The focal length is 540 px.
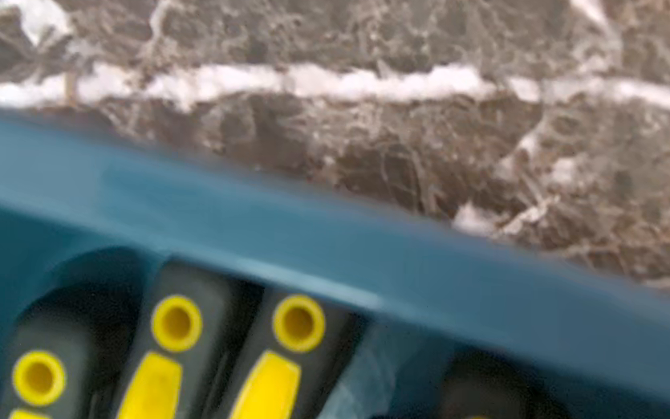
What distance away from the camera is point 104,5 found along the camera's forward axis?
11.5 cm

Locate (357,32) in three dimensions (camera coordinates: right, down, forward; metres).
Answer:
(0.005, -0.032, 0.101)

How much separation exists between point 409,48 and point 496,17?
1.7 centimetres

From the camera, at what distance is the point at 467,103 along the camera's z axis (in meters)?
0.10

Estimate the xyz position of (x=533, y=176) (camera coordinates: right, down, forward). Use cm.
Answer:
(3.7, -0.6, 9.5)

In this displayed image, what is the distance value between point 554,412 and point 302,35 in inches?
3.05

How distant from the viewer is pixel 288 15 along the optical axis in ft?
0.34

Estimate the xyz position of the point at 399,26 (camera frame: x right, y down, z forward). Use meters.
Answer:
(0.012, -0.032, 0.099)

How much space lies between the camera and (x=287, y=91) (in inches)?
4.18

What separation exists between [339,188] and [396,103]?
1.9 cm

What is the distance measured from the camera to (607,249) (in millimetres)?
93

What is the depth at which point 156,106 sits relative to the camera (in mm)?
114

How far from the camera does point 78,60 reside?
0.12 metres

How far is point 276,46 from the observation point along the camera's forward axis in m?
0.11

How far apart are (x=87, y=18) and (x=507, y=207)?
90 millimetres

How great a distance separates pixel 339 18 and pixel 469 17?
2.5 centimetres

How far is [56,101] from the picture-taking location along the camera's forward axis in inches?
4.72

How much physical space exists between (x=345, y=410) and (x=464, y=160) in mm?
46
